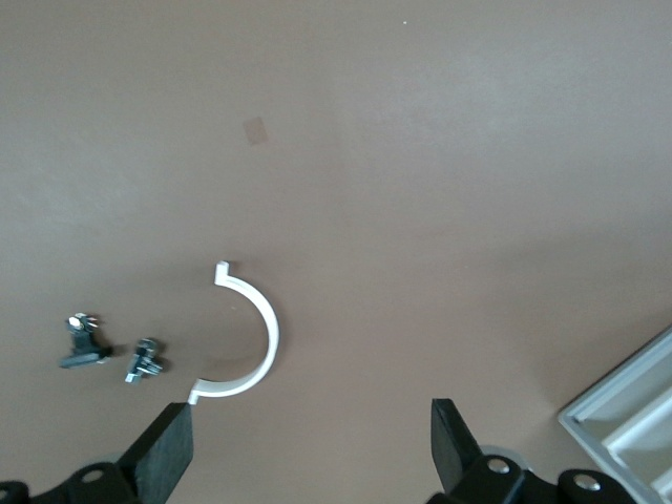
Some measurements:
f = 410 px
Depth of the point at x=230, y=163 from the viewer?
Close to 49.4 centimeters.
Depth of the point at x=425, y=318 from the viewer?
Close to 53.9 centimeters.
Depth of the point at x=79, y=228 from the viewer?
Close to 50.3 centimeters.
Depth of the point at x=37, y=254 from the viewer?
Close to 50.8 centimeters.
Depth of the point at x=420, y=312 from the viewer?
Close to 53.7 centimeters.
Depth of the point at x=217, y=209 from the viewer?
Close to 50.4 centimeters.
